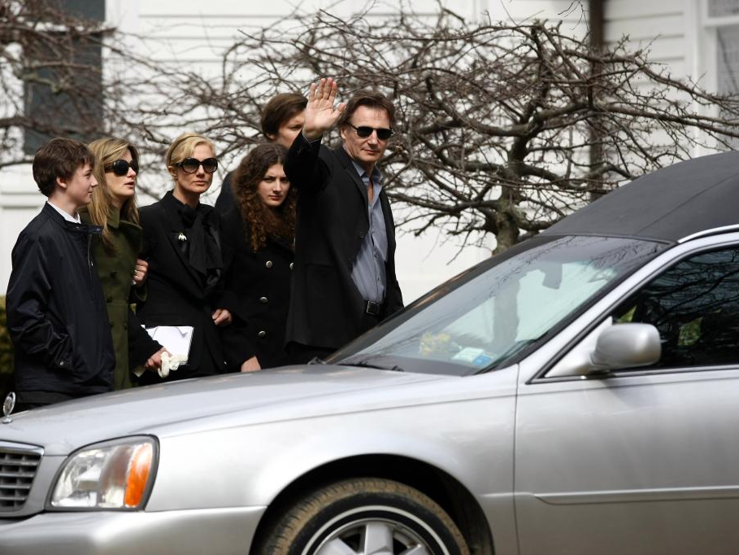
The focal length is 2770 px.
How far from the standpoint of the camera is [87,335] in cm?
1133

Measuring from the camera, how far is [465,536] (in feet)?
29.6

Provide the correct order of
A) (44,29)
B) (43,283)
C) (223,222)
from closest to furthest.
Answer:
(43,283) → (223,222) → (44,29)

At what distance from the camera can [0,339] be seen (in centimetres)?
2294

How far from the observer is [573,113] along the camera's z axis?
1445 centimetres

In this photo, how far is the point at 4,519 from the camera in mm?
8923

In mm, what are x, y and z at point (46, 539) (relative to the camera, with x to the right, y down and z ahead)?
(-978, 792, 8377)

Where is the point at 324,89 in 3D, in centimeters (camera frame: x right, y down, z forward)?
(-19, -79, 1166)

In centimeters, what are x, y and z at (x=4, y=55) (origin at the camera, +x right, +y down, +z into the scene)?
(-238, -144, 1803)

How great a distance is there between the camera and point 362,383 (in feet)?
29.9

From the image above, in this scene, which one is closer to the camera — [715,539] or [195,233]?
[715,539]

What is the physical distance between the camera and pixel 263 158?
501 inches

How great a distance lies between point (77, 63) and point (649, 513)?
12.1 metres

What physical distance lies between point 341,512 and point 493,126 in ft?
19.8

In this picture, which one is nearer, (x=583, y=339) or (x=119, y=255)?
(x=583, y=339)

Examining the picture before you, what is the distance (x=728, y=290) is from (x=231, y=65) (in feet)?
59.1

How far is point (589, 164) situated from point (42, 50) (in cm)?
579

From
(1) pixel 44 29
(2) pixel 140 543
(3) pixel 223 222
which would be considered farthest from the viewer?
(1) pixel 44 29

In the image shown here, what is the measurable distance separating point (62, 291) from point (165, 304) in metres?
1.49

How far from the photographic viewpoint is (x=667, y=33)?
1098 inches

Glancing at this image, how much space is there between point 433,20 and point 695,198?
58.6 feet

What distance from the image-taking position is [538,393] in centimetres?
885

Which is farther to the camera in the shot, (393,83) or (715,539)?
(393,83)
